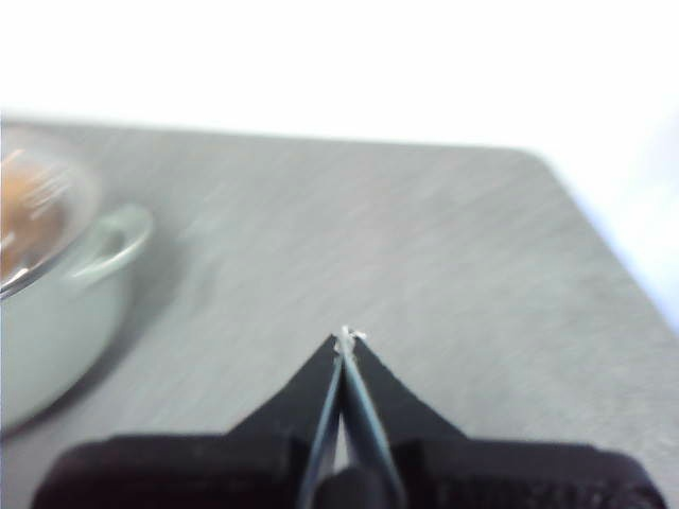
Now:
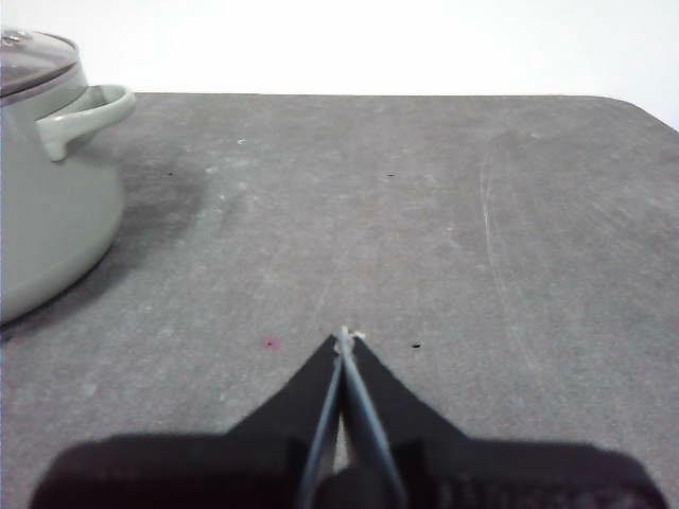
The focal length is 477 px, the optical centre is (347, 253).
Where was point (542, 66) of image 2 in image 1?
[479, 121]
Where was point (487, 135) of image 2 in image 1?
[427, 191]
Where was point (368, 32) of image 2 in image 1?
[330, 82]
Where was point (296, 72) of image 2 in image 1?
[262, 110]
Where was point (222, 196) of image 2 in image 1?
[202, 260]
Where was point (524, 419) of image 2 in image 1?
hidden
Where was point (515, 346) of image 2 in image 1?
hidden
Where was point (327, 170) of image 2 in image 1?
[291, 230]
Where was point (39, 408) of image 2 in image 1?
hidden
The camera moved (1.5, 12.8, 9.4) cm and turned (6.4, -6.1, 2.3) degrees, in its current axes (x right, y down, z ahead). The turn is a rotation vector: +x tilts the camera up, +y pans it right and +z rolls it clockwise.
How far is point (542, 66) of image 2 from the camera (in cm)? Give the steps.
Match in image 1: (479, 121)
Lens distortion: small
With the camera's turn undone = (479, 121) rotated by (-6.4, 6.1, -2.3) degrees = (527, 167)
Shift in y = 167 - 66 = 101 px
Pixels from centre = 167 - 253 = -86 px
Depth = (focal length * move down - pixels from centre * move ahead) / shift = (477 * 12.8 - (-86) * 9.4) / 101 = (6105.6 - (-808.4)) / 101 = 6914 / 101 = 68.5 cm
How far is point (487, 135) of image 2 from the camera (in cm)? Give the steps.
Match in image 1: (427, 191)
Lens distortion: small
With the camera's turn undone = (427, 191) rotated by (-6.4, 6.1, -2.3) degrees = (478, 240)
Shift in y = 240 - 135 = 105 px
Pixels from centre = 240 - 253 = -13 px
Depth = (focal length * move down - pixels from centre * move ahead) / shift = (477 * 12.8 - (-13) * 9.4) / 105 = (6105.6 - (-122.2)) / 105 = 6227.8 / 105 = 59.3 cm
